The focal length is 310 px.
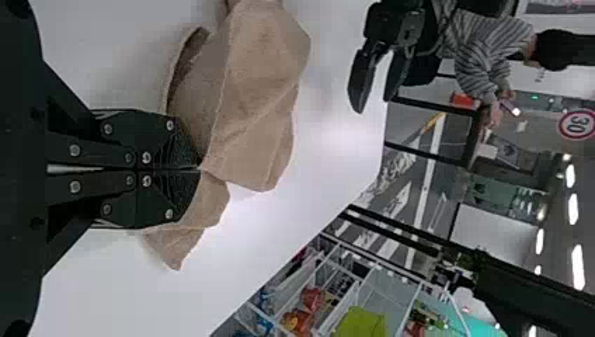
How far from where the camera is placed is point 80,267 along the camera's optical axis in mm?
299

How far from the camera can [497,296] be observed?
1.81 metres

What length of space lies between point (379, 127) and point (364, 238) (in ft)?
9.72

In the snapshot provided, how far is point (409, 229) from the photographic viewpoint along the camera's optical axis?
7.203 feet

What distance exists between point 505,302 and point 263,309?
1.43 meters

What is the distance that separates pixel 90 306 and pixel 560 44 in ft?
7.54

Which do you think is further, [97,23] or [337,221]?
[337,221]

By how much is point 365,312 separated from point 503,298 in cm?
86.3

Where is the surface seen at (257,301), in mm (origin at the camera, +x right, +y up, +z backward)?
(-262, -787, -1784)

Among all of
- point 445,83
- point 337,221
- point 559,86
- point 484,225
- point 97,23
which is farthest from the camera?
point 484,225

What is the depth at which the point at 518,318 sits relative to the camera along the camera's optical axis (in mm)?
1780

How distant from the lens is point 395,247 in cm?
510.0

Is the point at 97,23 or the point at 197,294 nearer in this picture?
the point at 97,23

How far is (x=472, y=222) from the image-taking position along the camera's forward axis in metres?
8.62

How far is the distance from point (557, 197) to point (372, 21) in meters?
9.24

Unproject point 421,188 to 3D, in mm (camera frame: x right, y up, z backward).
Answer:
(2240, -406, -5699)

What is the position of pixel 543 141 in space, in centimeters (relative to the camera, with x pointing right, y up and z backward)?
(523.1, 56.4, -653.2)

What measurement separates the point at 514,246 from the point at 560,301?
7646mm

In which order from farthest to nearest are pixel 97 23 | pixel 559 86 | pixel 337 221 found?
pixel 559 86, pixel 337 221, pixel 97 23

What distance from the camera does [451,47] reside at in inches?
71.56

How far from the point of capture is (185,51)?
0.32 m

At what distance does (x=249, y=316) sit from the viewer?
6.016 feet

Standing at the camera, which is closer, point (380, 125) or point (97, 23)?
point (97, 23)
